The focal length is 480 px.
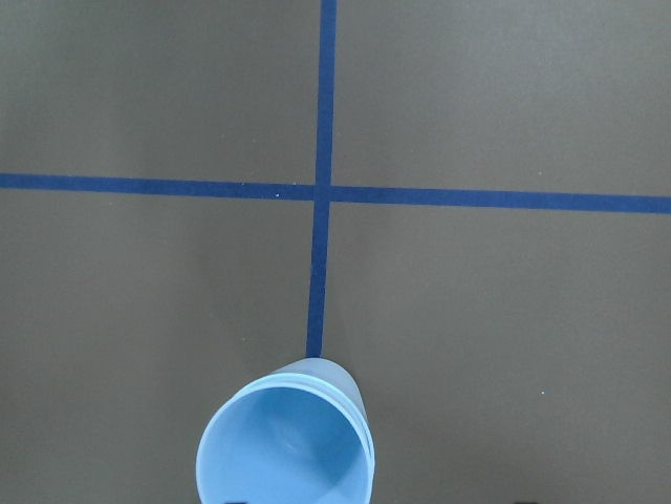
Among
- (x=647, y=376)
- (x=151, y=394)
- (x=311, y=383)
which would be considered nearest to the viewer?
(x=311, y=383)

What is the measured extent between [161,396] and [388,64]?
0.841 feet

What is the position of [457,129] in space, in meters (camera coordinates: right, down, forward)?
(0.074, -0.074, 0.295)

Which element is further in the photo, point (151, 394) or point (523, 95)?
point (151, 394)

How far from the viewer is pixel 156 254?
0.316 metres

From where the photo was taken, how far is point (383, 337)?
30.0 cm

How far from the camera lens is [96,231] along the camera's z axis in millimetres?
320

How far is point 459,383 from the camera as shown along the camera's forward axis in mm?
295

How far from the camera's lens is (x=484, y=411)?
293 millimetres

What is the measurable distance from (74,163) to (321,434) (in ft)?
0.781

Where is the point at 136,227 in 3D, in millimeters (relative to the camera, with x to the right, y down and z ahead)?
(-130, -15, 317)

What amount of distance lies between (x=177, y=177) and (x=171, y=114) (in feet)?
0.135

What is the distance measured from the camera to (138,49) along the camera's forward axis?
0.317 m

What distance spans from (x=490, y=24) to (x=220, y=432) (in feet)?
0.907

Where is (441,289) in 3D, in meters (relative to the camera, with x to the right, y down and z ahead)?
(0.065, 0.024, 0.296)

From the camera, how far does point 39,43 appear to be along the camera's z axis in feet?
1.067

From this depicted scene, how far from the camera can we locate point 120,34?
0.319 m

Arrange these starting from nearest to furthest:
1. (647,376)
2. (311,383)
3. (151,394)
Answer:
(311,383)
(647,376)
(151,394)

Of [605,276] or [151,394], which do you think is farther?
[151,394]

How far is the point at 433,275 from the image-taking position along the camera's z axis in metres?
0.296

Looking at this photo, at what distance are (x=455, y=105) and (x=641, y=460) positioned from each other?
0.779 feet

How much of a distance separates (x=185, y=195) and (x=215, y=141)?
0.133 feet

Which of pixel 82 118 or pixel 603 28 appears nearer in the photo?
pixel 603 28
